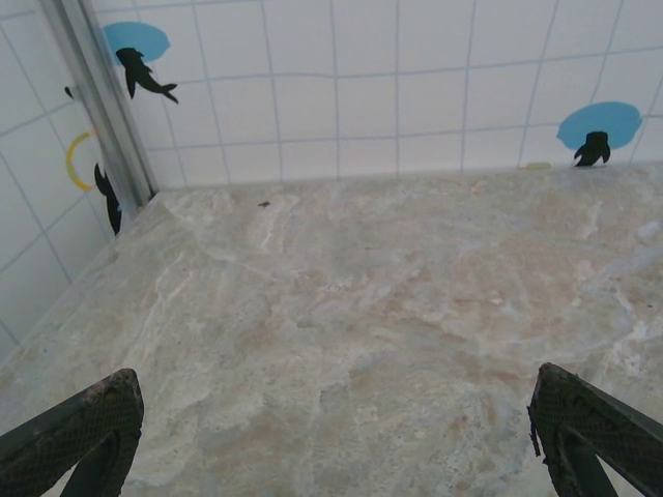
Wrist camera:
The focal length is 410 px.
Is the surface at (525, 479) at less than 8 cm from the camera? no
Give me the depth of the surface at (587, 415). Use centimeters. about 7.4 cm
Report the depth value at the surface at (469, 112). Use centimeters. about 46.9 cm
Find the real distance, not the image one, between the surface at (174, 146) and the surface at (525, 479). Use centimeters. about 49.8 cm
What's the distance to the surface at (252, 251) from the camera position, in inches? about 14.9 in
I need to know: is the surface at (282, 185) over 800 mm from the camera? no
